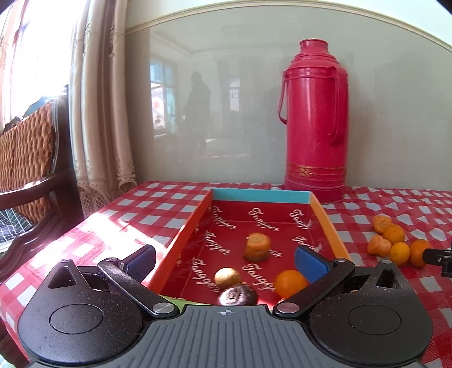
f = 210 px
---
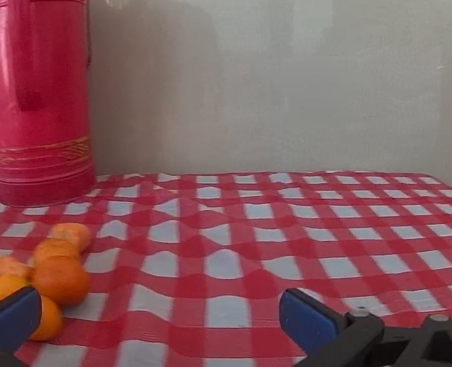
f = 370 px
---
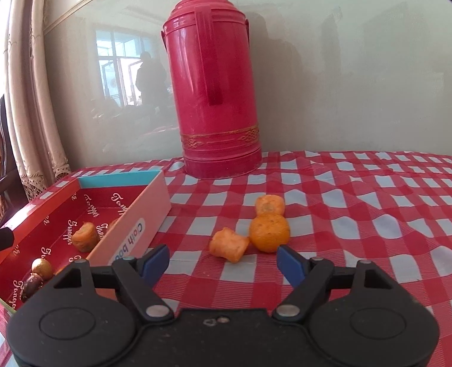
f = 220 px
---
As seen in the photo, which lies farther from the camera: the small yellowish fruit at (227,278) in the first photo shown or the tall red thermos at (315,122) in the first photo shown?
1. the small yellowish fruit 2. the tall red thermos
2. the tall red thermos

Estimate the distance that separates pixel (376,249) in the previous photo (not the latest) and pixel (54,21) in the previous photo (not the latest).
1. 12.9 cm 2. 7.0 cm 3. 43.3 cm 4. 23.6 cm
3. 43.3 cm

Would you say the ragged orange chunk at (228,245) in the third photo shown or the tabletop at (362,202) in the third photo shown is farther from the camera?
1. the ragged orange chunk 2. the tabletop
2. the tabletop

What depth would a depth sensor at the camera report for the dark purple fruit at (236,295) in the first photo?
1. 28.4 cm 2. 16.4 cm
2. 16.4 cm

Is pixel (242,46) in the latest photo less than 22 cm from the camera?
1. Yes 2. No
2. No

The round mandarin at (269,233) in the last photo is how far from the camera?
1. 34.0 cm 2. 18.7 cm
2. 18.7 cm

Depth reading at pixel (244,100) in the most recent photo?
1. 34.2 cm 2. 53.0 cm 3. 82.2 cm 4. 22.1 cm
1. 34.2 cm

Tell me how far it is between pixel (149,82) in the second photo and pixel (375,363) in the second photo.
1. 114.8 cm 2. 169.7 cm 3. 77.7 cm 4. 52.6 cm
4. 52.6 cm

